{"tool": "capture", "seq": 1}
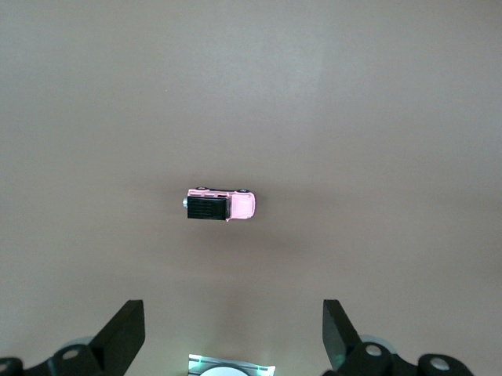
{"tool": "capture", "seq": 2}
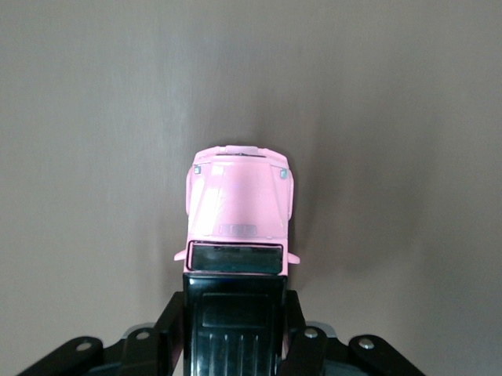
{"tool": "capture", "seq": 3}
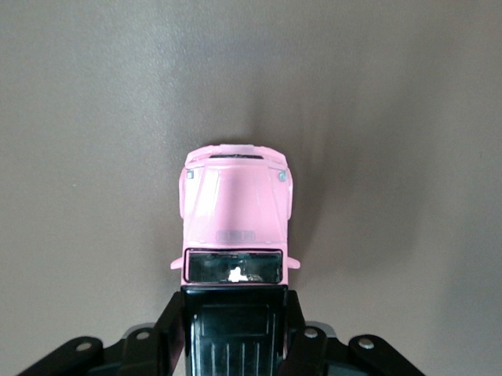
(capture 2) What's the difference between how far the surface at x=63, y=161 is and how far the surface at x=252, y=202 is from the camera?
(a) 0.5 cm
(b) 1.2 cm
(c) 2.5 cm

c

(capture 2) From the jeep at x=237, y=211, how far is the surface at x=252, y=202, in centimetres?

0.8 cm

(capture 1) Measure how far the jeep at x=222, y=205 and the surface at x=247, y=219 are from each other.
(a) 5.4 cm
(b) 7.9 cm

b

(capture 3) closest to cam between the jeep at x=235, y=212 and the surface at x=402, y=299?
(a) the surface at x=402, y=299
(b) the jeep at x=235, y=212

b

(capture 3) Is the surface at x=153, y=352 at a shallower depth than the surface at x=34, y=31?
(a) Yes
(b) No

a

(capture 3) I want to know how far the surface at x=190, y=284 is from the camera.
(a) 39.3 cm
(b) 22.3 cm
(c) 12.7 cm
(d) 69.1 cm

c

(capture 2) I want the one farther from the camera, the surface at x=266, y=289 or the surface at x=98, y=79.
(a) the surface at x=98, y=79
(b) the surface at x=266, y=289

a

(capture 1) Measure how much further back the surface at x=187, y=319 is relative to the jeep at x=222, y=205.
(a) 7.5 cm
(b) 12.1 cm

b

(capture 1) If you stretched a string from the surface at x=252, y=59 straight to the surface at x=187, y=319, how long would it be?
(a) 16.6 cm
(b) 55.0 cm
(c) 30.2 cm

b

